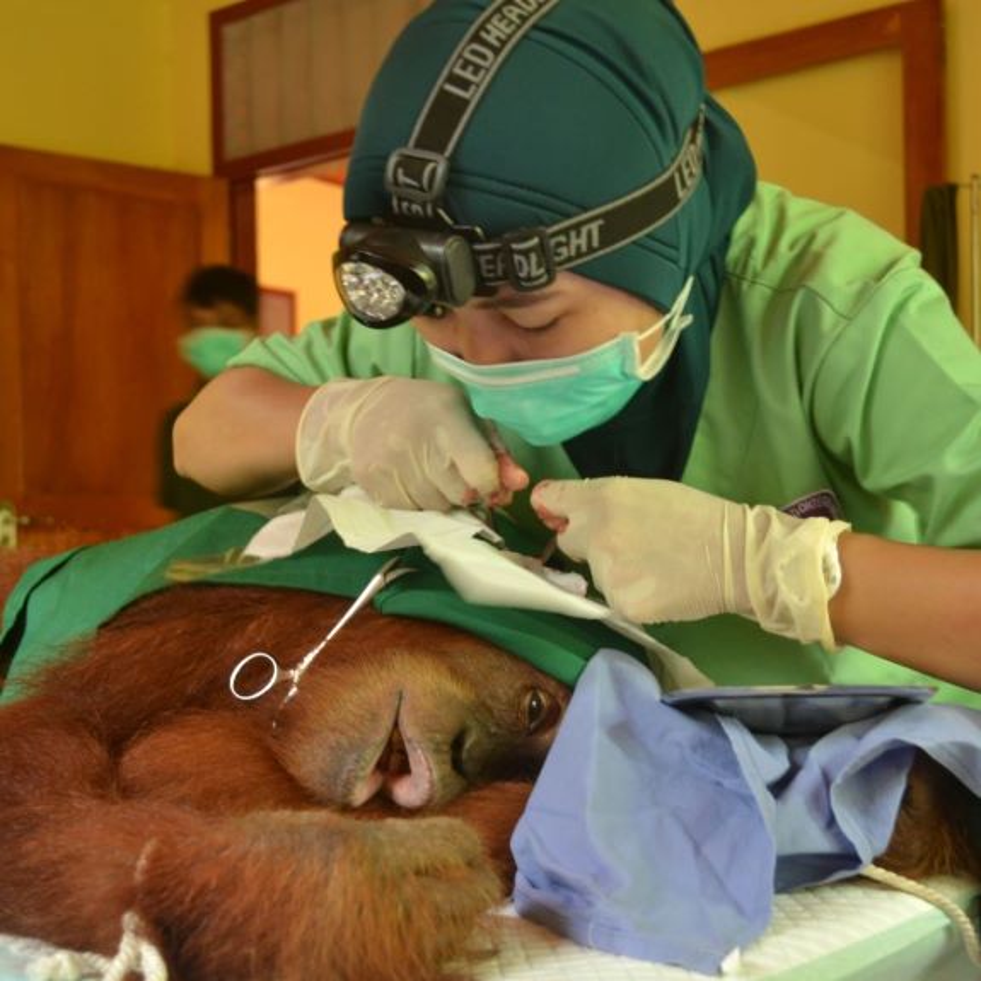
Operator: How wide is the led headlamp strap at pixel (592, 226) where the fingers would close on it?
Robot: 0.025 meters
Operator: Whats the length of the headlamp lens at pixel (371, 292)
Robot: 0.042 meters
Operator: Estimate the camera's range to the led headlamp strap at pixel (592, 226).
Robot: 1.174 meters
